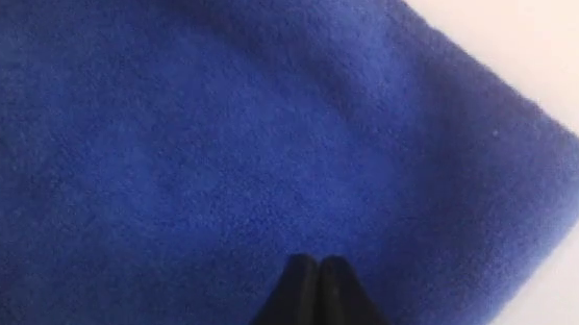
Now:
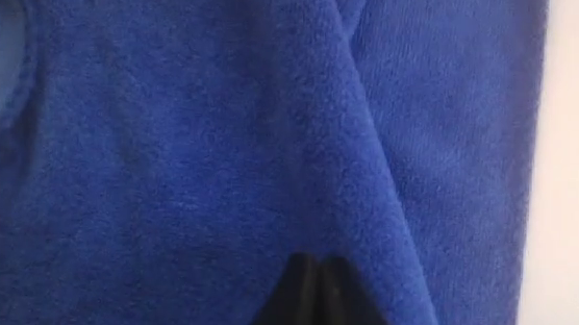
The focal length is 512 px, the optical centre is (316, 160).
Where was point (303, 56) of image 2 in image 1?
out of view
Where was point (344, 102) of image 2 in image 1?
out of view
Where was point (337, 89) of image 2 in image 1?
out of view
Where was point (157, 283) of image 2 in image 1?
out of view
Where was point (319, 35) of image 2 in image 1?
out of view
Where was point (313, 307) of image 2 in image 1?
on the gripper
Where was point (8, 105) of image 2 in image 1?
out of view
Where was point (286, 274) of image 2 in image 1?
on the gripper
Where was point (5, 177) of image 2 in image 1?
out of view
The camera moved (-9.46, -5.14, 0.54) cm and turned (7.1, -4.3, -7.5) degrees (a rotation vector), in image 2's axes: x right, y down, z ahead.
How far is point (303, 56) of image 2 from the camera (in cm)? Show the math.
Match in image 1: out of view, so can't triangulate
Depth ≈ 13.0 cm
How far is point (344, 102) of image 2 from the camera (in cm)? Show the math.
Match in image 1: out of view, so can't triangulate
Depth ≈ 12.9 cm
